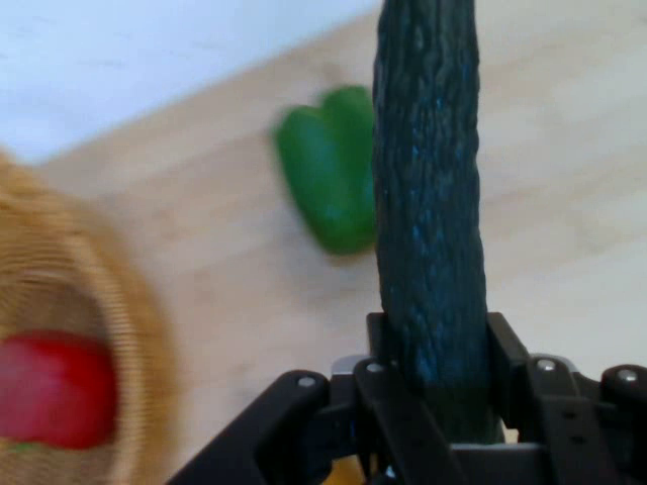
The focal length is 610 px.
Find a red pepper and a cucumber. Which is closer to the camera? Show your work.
Red pepper: at (51, 388), depth ≈ 34.8 cm
Cucumber: at (430, 202), depth ≈ 14.8 cm
Comparison: 14.8 < 34.8
Answer: cucumber
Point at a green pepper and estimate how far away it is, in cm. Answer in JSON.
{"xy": [329, 182], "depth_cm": 30.3}
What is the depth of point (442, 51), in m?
0.142
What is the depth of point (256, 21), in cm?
40.5
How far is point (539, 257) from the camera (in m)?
0.348
